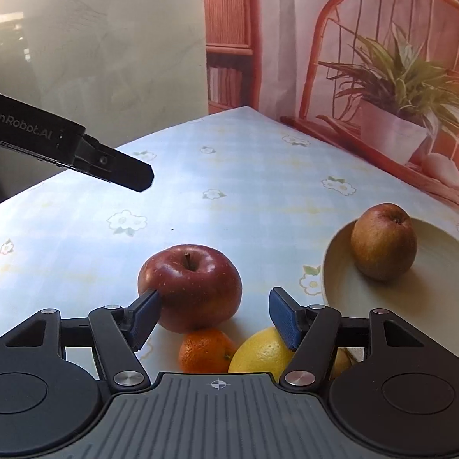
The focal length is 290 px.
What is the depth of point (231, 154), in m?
0.413
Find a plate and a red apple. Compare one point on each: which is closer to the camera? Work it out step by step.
Plate: at (447, 296), depth: about 20.2 cm
Red apple: at (197, 280), depth: about 17.2 cm
Comparison: 17.2 < 20.2
Closer to the camera: red apple
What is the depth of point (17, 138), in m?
0.100
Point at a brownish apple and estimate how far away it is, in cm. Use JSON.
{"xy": [383, 240], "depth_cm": 20.4}
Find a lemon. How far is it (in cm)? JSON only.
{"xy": [264, 352], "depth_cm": 14.2}
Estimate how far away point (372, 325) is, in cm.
7.6
